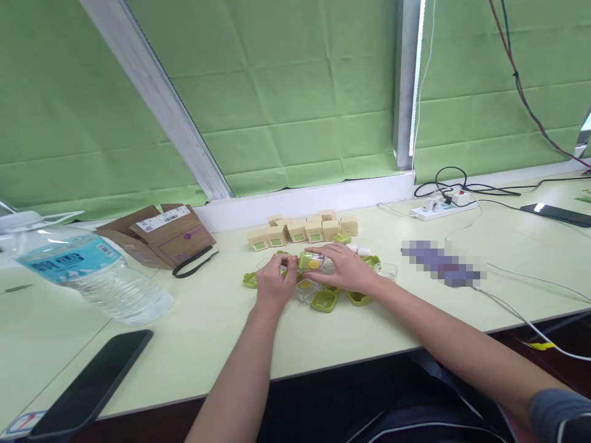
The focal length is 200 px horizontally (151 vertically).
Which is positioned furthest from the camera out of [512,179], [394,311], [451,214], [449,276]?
[512,179]

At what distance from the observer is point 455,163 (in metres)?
0.691

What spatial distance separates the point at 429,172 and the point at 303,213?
0.549 m

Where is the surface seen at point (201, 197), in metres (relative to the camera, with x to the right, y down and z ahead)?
(-0.358, -0.124, 0.834)

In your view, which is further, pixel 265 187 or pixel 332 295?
pixel 265 187

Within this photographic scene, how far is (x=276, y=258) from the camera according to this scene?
0.359 m

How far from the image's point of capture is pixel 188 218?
0.663m

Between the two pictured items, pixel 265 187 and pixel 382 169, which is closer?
pixel 382 169

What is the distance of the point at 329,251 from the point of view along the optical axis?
35.9 centimetres

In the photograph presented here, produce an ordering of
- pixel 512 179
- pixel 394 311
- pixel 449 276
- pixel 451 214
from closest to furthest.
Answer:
pixel 394 311 → pixel 449 276 → pixel 451 214 → pixel 512 179

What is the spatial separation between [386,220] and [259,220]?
0.482m

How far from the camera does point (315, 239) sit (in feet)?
1.964

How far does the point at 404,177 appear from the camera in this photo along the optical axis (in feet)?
2.442

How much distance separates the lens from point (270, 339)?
31.7cm

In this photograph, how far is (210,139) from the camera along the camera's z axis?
0.729 metres

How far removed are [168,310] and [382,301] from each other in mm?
457

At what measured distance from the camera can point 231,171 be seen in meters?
0.804

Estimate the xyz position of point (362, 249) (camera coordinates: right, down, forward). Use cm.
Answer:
(17.2, 9.5, 48.5)

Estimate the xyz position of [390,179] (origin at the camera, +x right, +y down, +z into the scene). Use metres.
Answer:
(0.387, -0.229, 0.753)

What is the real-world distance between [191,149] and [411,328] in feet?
2.771

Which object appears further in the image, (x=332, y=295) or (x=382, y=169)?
(x=382, y=169)

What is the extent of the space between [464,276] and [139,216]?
0.892 metres

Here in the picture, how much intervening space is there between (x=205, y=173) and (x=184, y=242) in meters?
0.327
